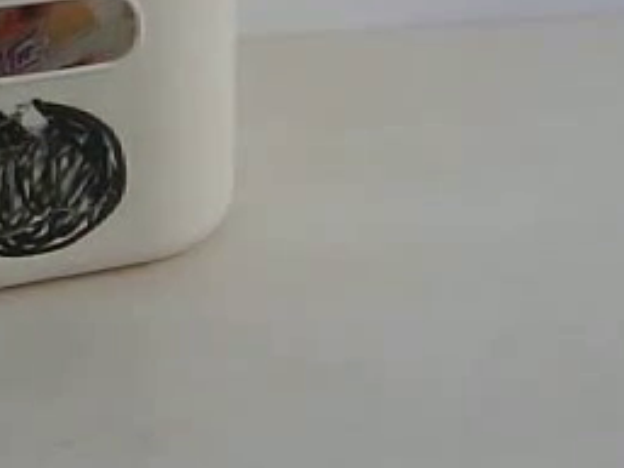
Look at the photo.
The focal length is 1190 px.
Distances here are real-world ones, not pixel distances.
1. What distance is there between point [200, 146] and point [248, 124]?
About 4.8 inches
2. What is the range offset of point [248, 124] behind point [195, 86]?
About 5.4 inches
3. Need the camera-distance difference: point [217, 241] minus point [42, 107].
About 3.0 inches
